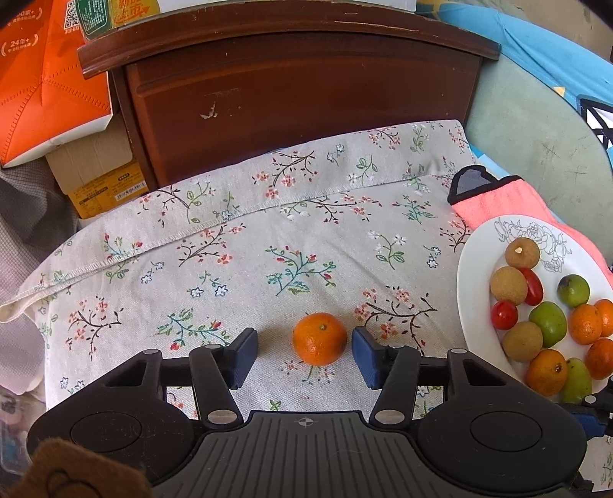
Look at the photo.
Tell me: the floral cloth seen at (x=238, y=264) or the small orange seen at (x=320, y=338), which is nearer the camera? That would be the small orange.
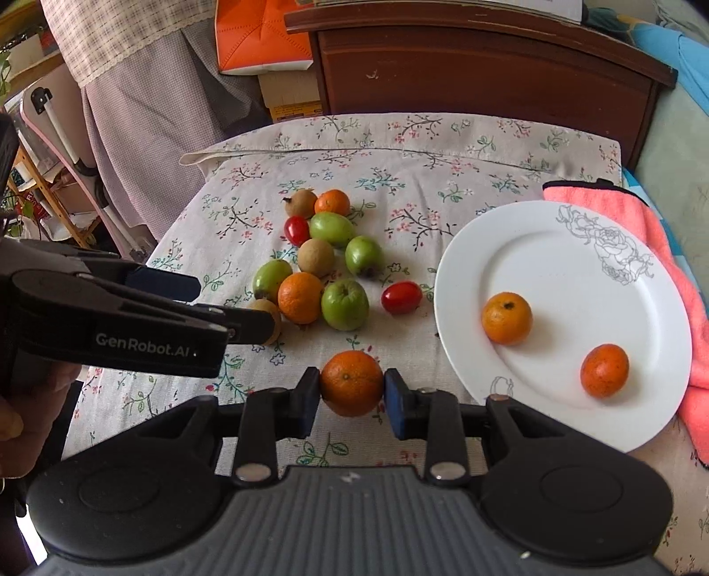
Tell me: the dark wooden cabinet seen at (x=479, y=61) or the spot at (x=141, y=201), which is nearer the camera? That would be the dark wooden cabinet seen at (x=479, y=61).
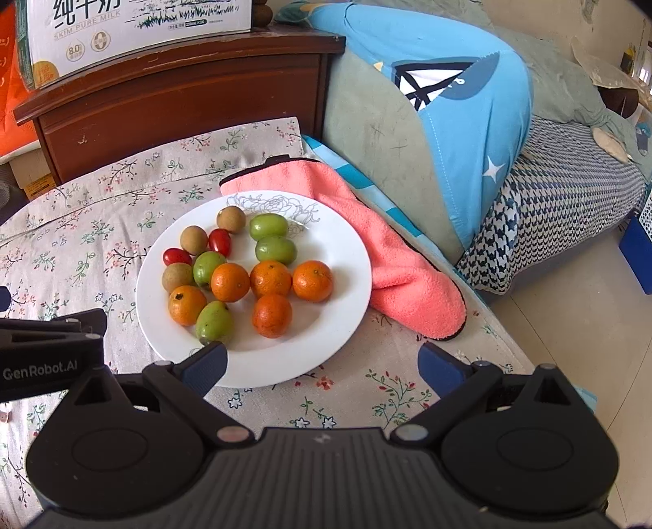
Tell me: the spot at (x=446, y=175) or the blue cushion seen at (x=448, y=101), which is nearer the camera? That would be the blue cushion seen at (x=448, y=101).
